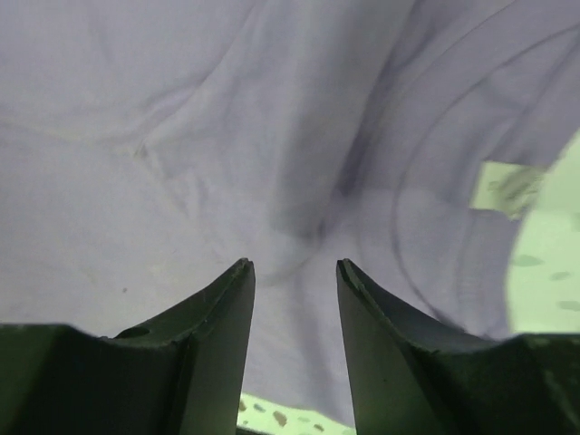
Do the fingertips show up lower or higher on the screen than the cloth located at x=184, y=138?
Lower.

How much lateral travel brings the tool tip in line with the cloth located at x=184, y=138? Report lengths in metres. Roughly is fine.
0.06m left.

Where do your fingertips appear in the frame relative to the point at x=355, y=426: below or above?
Above.

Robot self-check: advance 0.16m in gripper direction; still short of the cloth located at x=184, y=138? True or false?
False.

